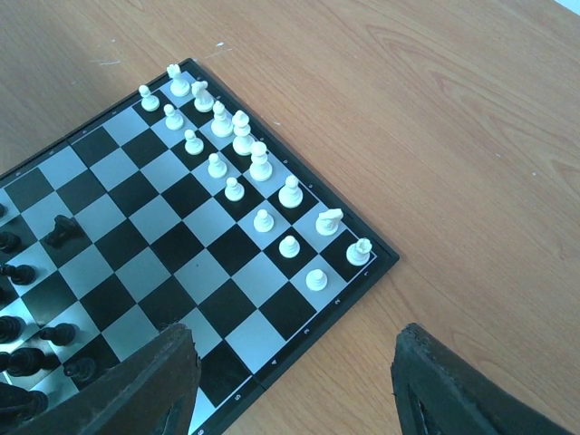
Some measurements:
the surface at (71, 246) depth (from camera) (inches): 11.0
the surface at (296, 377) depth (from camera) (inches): 10.3
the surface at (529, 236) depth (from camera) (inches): 12.0
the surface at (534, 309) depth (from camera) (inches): 11.1
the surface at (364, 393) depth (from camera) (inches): 10.1
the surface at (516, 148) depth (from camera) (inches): 13.3
